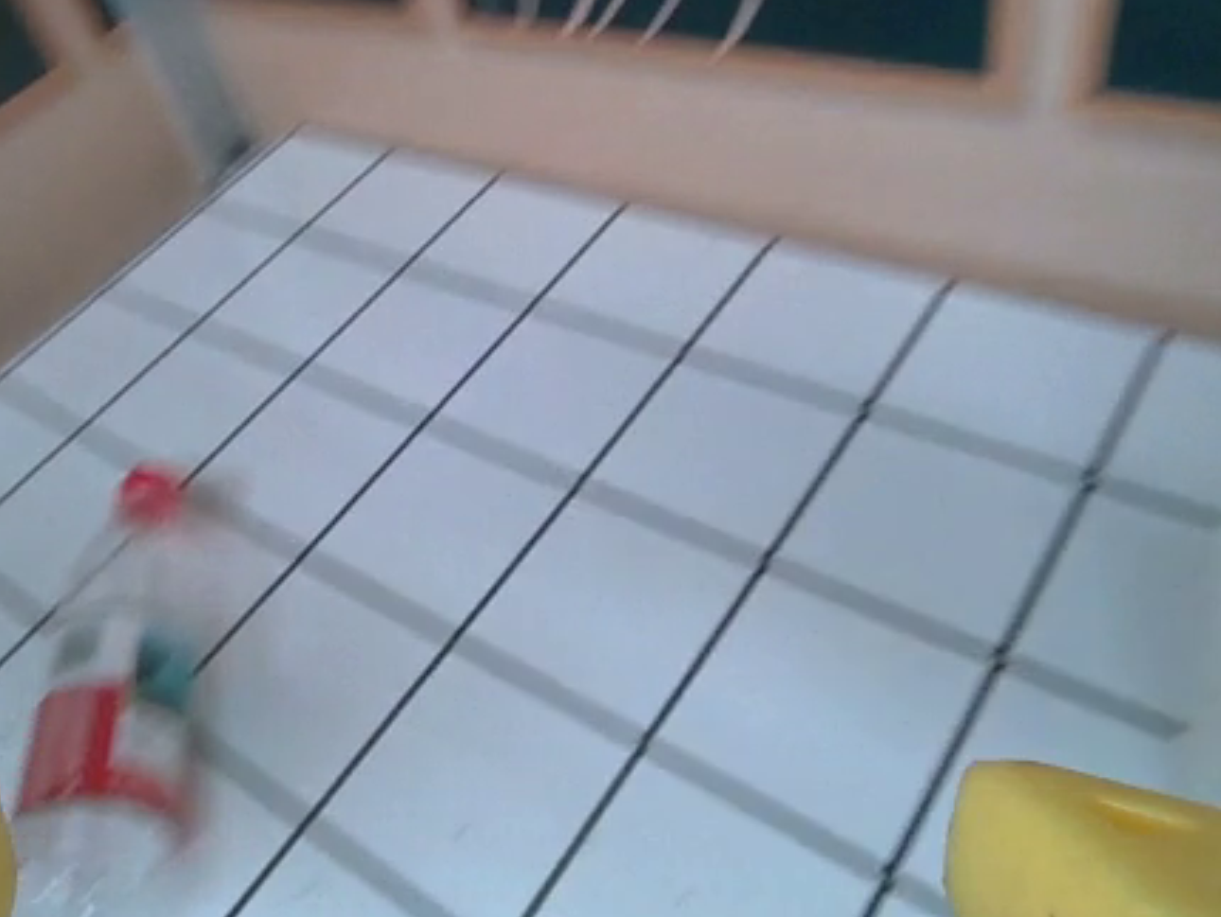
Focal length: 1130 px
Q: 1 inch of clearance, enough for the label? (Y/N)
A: N
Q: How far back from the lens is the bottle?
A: About 16.6 inches
